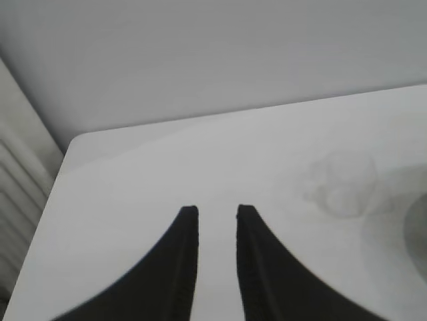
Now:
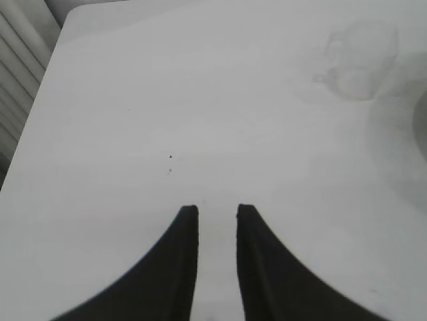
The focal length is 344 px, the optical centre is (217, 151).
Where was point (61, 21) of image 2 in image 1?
[64, 149]
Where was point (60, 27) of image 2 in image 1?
[62, 151]
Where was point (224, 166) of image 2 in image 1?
[225, 297]
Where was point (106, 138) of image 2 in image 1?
[105, 271]
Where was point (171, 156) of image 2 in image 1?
hidden
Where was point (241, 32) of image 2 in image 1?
[232, 153]
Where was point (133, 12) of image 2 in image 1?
[131, 138]
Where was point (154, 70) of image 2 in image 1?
[152, 195]
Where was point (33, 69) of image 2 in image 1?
[34, 198]
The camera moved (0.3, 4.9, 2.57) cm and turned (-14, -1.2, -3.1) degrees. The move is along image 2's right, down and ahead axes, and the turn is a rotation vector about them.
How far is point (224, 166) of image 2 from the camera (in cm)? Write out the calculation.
Match in image 1: (225, 297)
Lens distortion: small
Without the rotation = (225, 297) rotated by (14, 1.2, 3.1) degrees = (226, 206)
Disparity in y = 206 - 166 = 40 px
Pixels from centre = 206 - 151 = 55 px
Depth = (focal length · move down - pixels from centre · move ahead) / disparity = (344 · 4.9 - 55 · 2.57) / 40 = (1685.6 - 141.35) / 40 = 1544.25 / 40 = 38.6 cm
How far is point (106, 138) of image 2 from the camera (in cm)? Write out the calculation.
Match in image 1: (105, 271)
Lens distortion: small
Without the rotation = (105, 271) rotated by (14, 1.2, 3.1) degrees = (115, 176)
Disparity in y = 176 - 138 = 38 px
Pixels from centre = 176 - 151 = 25 px
Depth = (focal length · move down - pixels from centre · move ahead) / disparity = (344 · 4.9 - 25 · 2.57) / 38 = (1685.6 - 64.25) / 38 = 1621.35 / 38 = 42.7 cm
